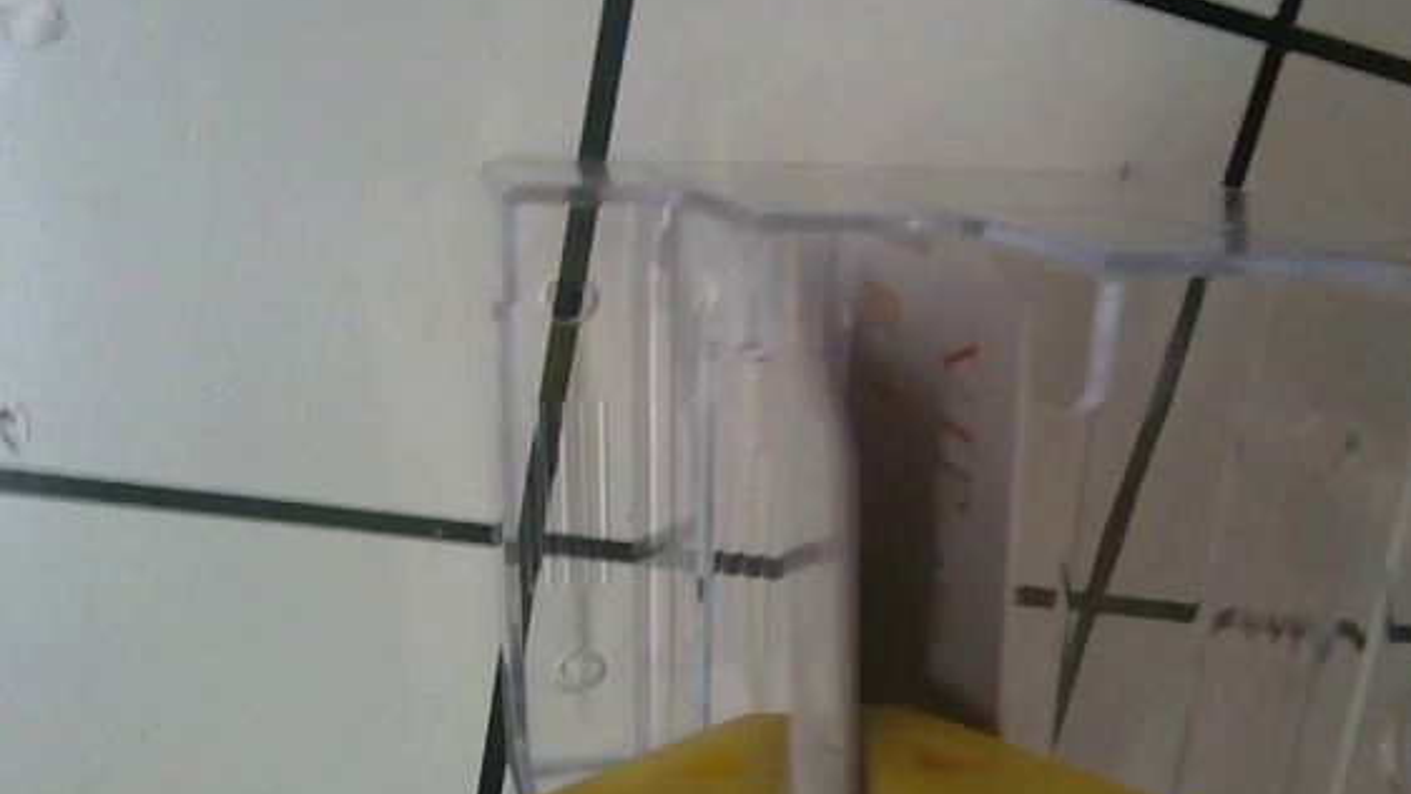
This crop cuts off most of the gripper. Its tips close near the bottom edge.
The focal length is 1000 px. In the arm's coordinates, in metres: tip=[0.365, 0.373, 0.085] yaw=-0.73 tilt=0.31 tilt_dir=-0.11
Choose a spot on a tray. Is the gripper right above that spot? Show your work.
Tray: pixel (578, 408)
Going straight down, the gripper lands at: (711, 494)
Error right in the image ≈ -0.019 m
Error up in the image ≈ 0.015 m
Image right, in the arm's axes = (cos(yaw), sin(yaw)) = (cos(-0.73), sin(-0.73)) = (0.745, -0.667)
Image up, in the arm's axes = (-sin(yaw), cos(yaw)) = (0.667, 0.745)
Move = error right × image right + error up × image up = -0.019 × (0.745, -0.667) + 0.015 × (0.667, 0.745) = (-0.004, 0.024) m
Target = tip + move = (0.365, 0.373) + (-0.004, 0.024) = (0.361, 0.397) m
Length of the move = √((-0.004)² + 0.024²) = 0.024 m
Lined up (within 0.02 m)? 0.024 ≥ 0.02, so no
